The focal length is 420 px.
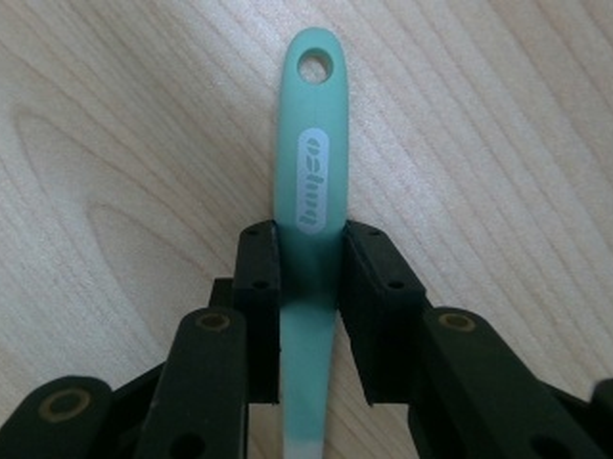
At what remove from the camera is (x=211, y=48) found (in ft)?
0.322

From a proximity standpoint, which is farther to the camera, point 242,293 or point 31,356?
point 31,356

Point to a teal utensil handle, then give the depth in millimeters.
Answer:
[309,144], 83 millimeters

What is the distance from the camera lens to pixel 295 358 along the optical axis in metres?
0.093

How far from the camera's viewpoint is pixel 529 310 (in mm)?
117

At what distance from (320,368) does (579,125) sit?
0.087 metres

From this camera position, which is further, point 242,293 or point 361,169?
point 361,169

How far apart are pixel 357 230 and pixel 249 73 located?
47 millimetres

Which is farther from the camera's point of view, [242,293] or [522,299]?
[522,299]

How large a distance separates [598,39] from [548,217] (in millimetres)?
43

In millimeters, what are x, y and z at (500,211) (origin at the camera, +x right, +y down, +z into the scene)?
(50, -5, 111)

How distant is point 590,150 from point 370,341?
0.258 ft

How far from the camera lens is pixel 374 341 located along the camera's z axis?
0.075 metres

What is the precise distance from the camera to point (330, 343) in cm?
9.3

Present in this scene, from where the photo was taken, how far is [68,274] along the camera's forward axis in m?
0.106

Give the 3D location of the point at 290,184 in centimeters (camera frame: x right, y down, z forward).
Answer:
(-0.3, -0.9, 8.5)

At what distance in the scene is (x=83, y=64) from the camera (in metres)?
0.096

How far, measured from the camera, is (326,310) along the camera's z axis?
91mm
